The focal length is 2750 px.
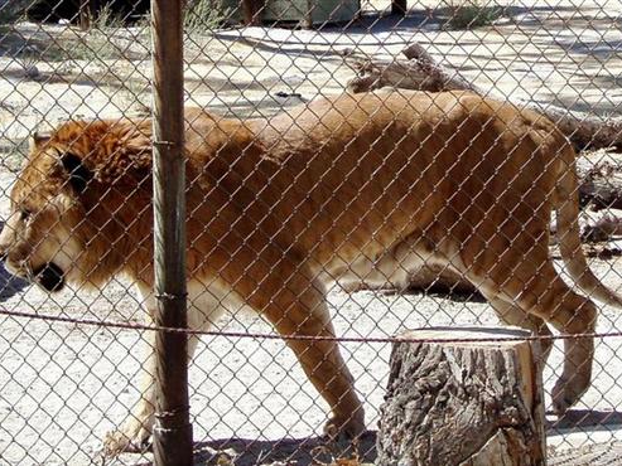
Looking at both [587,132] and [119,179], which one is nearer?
[119,179]

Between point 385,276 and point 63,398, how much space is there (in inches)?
62.5

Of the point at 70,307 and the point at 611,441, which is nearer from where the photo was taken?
the point at 611,441

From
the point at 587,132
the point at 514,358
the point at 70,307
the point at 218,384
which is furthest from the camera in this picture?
the point at 587,132

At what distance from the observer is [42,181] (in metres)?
11.5

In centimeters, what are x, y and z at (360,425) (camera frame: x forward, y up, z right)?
(1187, -83, 21)

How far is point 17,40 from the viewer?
2983 centimetres

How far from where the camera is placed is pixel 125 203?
11.5 metres

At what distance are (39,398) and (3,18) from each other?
18153mm

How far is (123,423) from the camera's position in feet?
39.6

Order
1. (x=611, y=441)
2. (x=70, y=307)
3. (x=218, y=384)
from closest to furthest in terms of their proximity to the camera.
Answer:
(x=611, y=441), (x=218, y=384), (x=70, y=307)

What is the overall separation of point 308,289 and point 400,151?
2.64ft

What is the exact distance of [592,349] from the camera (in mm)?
12672

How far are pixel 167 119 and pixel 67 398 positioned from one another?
3277 mm

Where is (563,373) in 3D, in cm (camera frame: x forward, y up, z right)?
(1282, -66, 118)

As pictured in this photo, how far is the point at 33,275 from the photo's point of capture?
11.9 m

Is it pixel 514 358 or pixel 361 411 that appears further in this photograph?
pixel 361 411

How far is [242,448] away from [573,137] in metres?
7.93

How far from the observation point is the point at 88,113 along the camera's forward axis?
23.9 meters

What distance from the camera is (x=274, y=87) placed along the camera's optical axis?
26.3 meters

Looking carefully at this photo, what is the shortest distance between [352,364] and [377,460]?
4962mm

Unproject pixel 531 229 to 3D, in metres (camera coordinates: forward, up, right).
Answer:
(12.42, 0.01, 1.00)

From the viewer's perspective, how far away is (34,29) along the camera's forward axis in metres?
30.0
